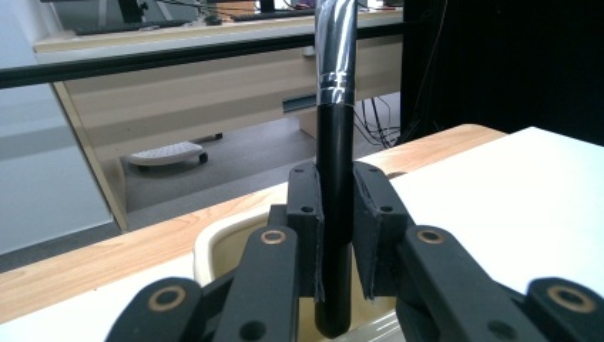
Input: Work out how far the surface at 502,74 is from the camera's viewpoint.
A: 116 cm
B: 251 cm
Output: A: 116 cm
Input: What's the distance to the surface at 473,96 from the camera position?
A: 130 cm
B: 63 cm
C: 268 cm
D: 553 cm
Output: A: 130 cm
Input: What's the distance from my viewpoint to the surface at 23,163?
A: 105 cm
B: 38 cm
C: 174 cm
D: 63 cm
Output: A: 105 cm
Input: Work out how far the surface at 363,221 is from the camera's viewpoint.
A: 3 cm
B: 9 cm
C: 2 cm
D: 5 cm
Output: B: 9 cm
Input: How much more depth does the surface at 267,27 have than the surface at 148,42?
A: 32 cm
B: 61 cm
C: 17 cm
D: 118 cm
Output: C: 17 cm
